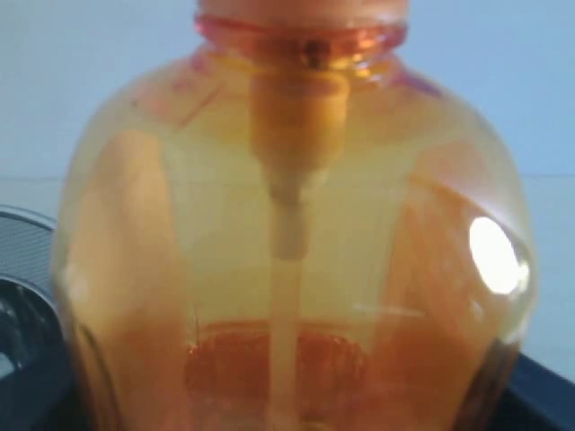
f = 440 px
(1) distance from camera to the surface at (539, 166)? Use mm. A rough figure will do. Format: JSON
Solution: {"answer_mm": 511}
(2) Could you tell me how far apart the surface at (552, 77) and the surface at (41, 156) really are? Use mm. A rough figure will do. Format: JSON
Solution: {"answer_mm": 519}
(3) please estimate depth for the surface at (17, 72)
Use mm. A rough figure will do. Format: JSON
Solution: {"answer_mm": 397}
(4) Relative to the camera, is the surface at (147, 19) farther off than the surface at (44, 227)? Format: JSON
Solution: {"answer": true}
(5) If I drew a straight line from the surface at (17, 72) to the surface at (36, 65), how long would it be? Use mm. A rough figure will do. Format: JSON
Solution: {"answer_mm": 18}
